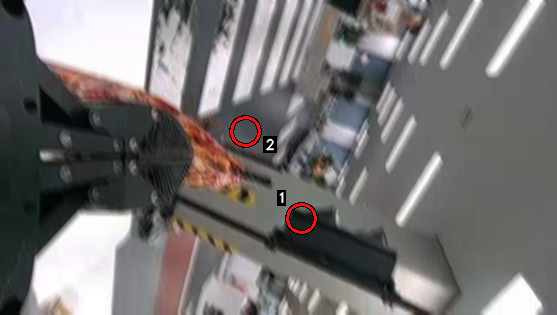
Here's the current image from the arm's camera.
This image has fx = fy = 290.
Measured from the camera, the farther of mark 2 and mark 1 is mark 2.
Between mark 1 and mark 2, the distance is 9 feet.
